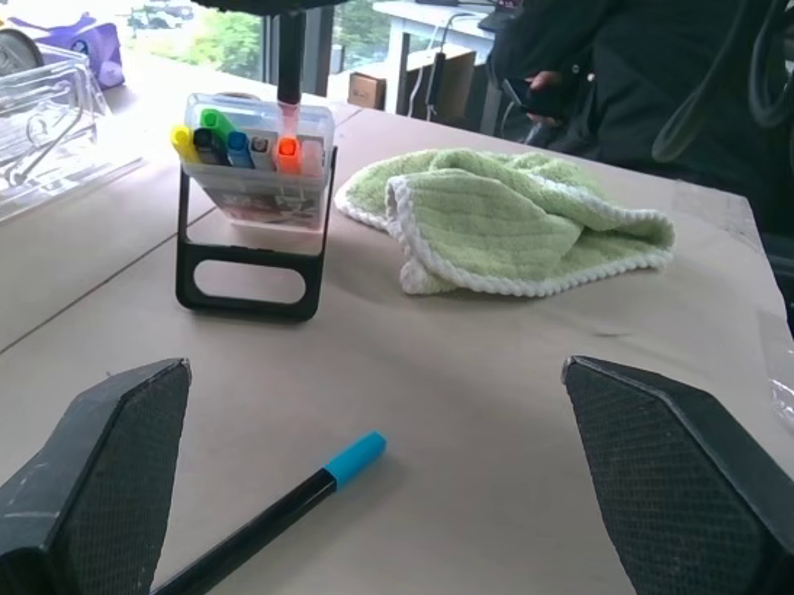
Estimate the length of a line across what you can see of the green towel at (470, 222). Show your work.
Physical size ≈ 21.6 cm
Edges: (355, 220), (670, 227)
Size in the image = √((670 - 355)² + (227 - 220)²) = 315 px
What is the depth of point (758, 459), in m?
0.064
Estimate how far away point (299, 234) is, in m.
0.336
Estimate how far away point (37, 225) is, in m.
0.379
